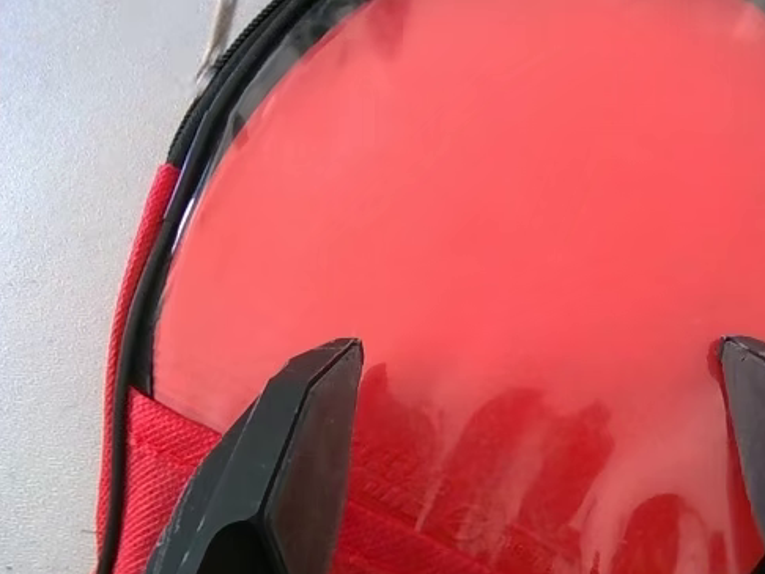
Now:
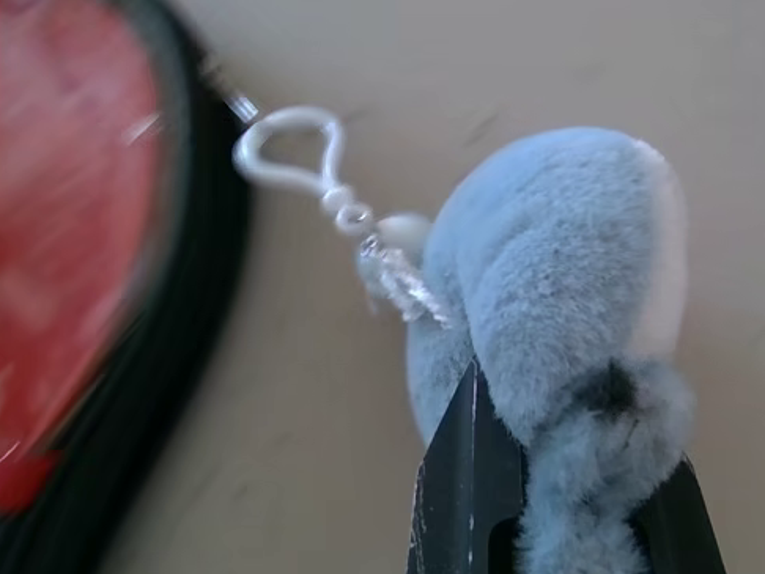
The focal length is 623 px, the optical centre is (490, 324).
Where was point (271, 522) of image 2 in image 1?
out of view
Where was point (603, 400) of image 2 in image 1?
moved
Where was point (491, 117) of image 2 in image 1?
out of view
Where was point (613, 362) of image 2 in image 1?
out of view
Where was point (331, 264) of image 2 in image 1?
out of view
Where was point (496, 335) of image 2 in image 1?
out of view
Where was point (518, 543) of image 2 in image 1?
moved
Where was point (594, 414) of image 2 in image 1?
out of view
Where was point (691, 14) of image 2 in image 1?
out of view
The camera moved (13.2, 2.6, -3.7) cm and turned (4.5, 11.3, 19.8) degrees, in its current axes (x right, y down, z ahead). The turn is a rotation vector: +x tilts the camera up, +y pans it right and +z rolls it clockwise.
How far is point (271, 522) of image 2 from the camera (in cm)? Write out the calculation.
In image 1: out of view, so can't triangulate
Depth by eye ≈ 14.5 cm
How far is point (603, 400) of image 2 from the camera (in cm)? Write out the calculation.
In image 1: it moved, so can't triangulate
Depth by eye ≈ 8.7 cm
